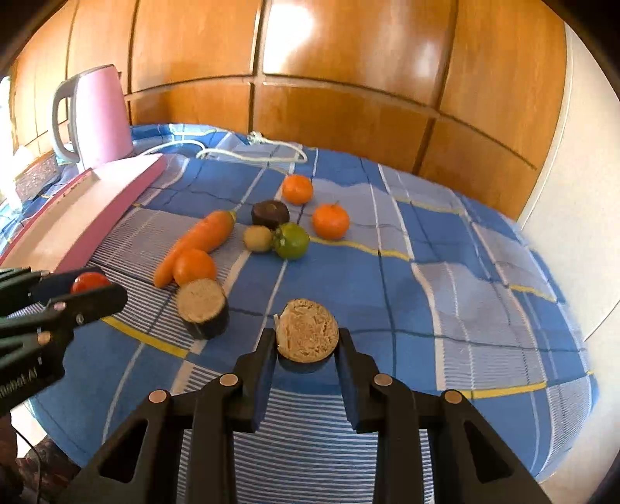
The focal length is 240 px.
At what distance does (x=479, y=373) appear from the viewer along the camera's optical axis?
0.461ft

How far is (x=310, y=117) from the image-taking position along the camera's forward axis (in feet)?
1.39

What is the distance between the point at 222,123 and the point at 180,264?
44.8 centimetres

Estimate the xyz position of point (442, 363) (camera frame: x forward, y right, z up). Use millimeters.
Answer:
(144, 101, -69)

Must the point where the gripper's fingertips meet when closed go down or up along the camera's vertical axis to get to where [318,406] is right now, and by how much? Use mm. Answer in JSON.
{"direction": "down", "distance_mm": 42}

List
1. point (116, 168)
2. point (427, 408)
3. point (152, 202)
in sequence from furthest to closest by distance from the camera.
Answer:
point (116, 168), point (152, 202), point (427, 408)

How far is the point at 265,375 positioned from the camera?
85 millimetres

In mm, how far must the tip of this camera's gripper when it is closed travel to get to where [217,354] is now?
59

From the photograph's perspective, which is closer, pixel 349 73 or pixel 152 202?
pixel 152 202

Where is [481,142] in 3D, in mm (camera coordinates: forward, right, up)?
(375, 407, 293)

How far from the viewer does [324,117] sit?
42.1 cm

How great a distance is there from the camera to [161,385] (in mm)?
113

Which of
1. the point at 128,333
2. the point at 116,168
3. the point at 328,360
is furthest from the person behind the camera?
the point at 116,168

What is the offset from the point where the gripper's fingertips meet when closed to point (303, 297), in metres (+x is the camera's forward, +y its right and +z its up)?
(0.054, -0.002, 0.016)

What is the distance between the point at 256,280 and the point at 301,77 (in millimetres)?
436

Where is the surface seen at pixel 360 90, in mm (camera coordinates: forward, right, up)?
(368, 111, 361)

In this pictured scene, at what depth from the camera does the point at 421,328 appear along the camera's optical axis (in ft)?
0.53

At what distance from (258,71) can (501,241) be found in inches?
22.94

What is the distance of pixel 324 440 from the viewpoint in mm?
106

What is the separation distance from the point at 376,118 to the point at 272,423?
52.2cm

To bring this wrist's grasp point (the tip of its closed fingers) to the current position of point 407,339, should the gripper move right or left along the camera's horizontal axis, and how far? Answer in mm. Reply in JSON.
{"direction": "right", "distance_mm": 72}

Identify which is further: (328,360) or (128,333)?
(128,333)

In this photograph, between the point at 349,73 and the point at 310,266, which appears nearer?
the point at 310,266

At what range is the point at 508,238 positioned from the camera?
338mm

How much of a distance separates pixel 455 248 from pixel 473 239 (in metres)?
0.07

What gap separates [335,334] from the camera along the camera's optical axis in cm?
10.2

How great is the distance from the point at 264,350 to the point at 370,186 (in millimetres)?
319
